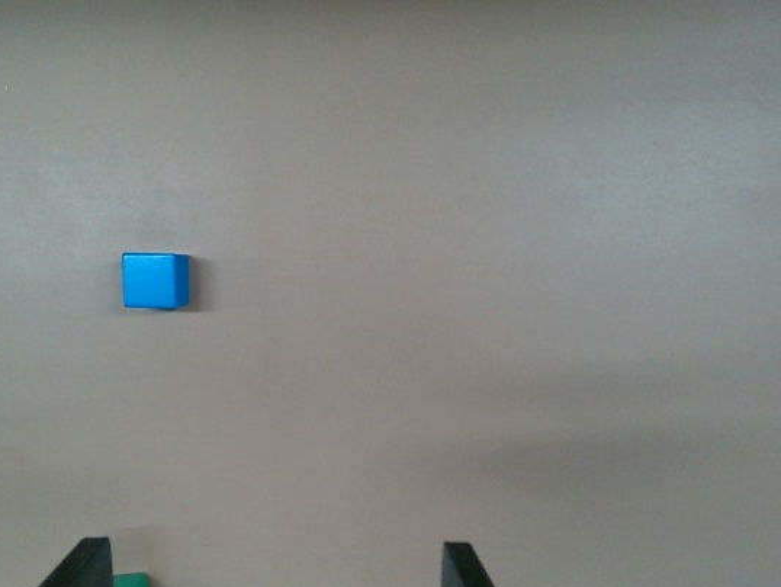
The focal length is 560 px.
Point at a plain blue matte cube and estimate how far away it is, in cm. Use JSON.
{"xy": [157, 276], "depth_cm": 51.1}
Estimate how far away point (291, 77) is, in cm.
52.8
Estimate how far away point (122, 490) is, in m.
0.594
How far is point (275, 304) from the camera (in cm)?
56.1
